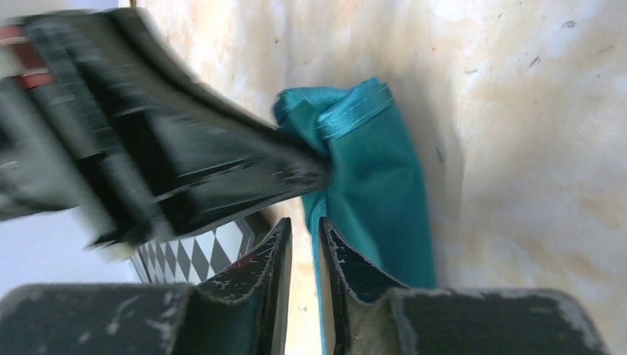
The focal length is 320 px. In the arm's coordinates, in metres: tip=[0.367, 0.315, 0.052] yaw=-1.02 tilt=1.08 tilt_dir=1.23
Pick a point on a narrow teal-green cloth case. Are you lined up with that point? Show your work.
Narrow teal-green cloth case: at (347, 121)
Going straight down, the gripper lands at: (354, 213)
Offset right in the picture ≈ 0.026 m (measured parallel to the ground, though from here the point appears left of the landing spot)
Offset up in the picture ≈ 0.046 m
Picture right, in the arm's axes = (cos(yaw), sin(yaw)) = (cos(-1.02), sin(-1.02)) = (0.523, -0.852)
Picture up, in the arm's axes = (-sin(yaw), cos(yaw)) = (0.852, 0.523)
Move = offset right · picture right + offset up · picture up = 0.026 · (0.523, -0.852) + 0.046 · (0.852, 0.523) = (0.053, 0.002) m
New position = tip + move = (0.367, 0.315) + (0.053, 0.002) = (0.420, 0.317) m
Distance to move = √(0.053² + 0.002²) = 0.053 m
Lined up (within 0.02 m)? 0.053 ≥ 0.02, so no
